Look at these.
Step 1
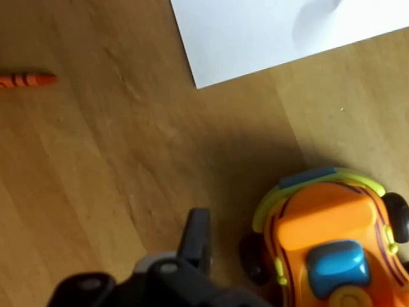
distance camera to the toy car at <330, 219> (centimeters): 19.8
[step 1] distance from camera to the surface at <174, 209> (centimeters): 26.8
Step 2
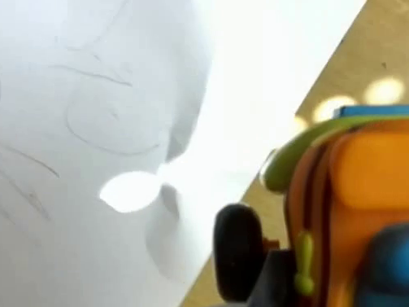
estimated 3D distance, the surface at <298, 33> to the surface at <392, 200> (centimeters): 15.0
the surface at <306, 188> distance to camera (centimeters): 13.8
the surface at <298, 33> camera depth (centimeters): 26.2
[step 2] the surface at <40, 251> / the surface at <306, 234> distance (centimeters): 15.9
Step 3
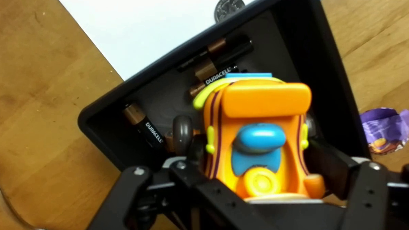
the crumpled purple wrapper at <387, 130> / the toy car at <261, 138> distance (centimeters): 17.0
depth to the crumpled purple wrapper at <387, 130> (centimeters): 23.0
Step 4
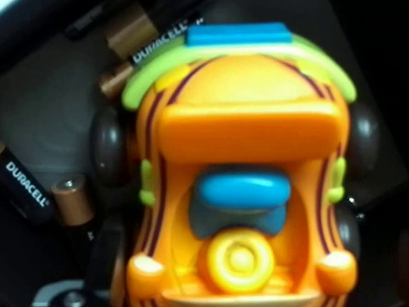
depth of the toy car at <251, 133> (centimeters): 13.4
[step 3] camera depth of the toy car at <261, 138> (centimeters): 13.4
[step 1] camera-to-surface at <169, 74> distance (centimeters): 26.1
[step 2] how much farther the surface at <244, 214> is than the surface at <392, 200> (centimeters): 4.0
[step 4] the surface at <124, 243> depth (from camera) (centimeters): 15.1
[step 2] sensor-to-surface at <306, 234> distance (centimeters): 13.7
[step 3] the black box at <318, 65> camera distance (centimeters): 18.1
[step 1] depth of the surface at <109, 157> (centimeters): 27.1
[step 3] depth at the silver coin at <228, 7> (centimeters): 18.5
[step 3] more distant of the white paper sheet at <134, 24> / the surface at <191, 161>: white paper sheet at <134, 24>
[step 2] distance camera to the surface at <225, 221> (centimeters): 16.6
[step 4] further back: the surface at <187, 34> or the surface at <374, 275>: surface at <374, 275>
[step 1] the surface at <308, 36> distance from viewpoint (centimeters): 24.6
